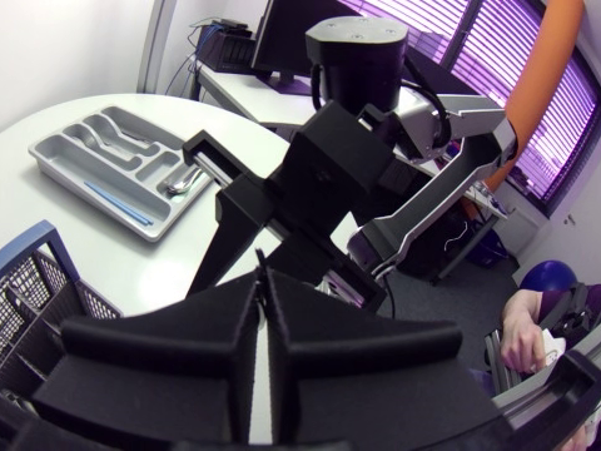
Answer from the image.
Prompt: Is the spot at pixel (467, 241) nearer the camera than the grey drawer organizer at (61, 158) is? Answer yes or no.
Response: No

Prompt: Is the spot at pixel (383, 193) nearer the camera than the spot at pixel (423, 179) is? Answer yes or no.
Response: No

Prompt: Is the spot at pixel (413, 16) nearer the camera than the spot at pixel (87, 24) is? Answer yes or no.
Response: No

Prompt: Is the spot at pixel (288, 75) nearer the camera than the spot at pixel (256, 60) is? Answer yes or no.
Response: No

